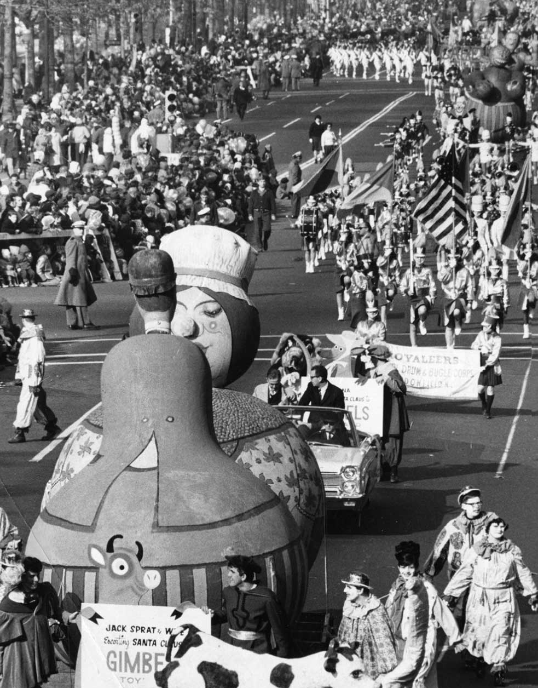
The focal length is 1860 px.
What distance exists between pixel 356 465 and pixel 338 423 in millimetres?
983

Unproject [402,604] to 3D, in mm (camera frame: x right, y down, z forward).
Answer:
(972, 1894, 13522)

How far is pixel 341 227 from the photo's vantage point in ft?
128

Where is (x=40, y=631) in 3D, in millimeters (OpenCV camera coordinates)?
(-1552, 1956, 12652)

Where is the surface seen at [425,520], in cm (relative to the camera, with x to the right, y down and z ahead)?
(169, 190, 2002)

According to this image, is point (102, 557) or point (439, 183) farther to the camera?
point (439, 183)

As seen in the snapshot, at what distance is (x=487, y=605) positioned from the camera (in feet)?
48.7

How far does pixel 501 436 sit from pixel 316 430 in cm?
505

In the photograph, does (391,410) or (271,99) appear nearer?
(391,410)

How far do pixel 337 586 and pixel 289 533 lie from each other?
479cm

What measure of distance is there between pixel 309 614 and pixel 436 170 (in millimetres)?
28530

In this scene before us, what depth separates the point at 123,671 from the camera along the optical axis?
39.4 ft

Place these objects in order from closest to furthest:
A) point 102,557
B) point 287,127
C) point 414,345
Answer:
point 102,557
point 414,345
point 287,127

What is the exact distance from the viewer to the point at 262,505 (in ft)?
40.1

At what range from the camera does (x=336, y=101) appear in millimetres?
77688

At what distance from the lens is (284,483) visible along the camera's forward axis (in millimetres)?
13112

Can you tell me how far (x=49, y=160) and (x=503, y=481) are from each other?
93.4ft

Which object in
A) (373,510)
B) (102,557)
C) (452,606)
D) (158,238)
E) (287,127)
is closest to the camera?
(102,557)

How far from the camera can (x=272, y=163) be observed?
50.5m

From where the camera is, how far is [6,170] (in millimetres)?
49631

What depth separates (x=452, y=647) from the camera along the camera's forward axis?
15423mm

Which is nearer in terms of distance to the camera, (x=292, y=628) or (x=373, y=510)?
(x=292, y=628)

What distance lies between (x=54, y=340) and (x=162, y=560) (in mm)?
19513
